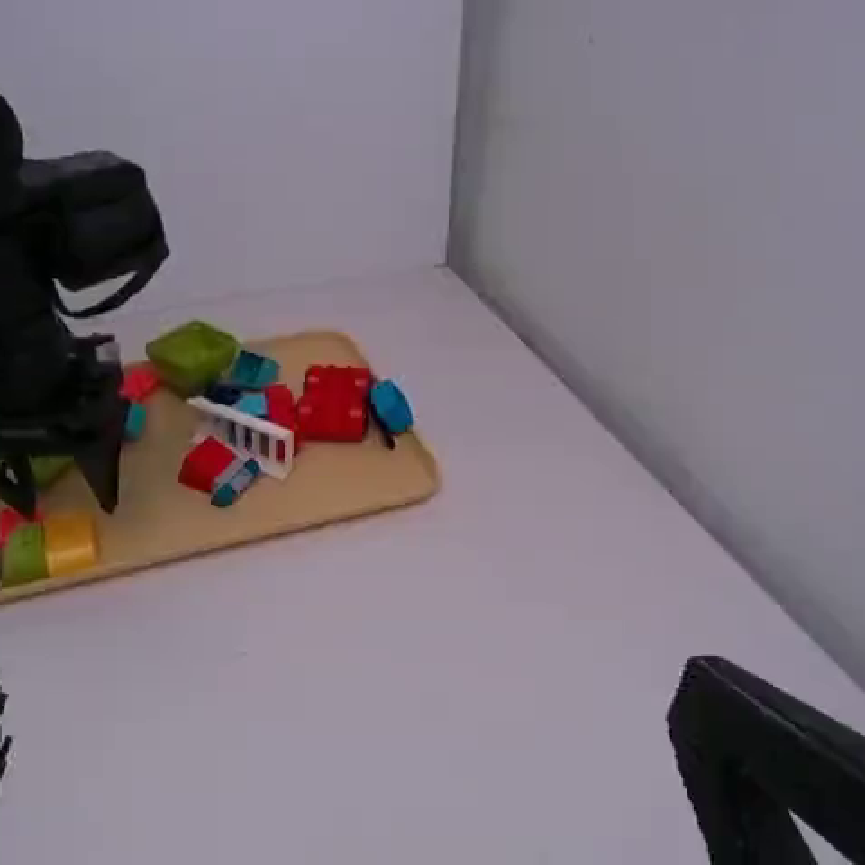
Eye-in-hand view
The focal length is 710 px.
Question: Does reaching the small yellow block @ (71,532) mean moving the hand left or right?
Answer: Left

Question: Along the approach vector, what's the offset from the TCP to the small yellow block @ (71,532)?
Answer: Approximately 351 millimeters

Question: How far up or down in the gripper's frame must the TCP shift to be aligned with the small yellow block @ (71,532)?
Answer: Down by 204 millimeters

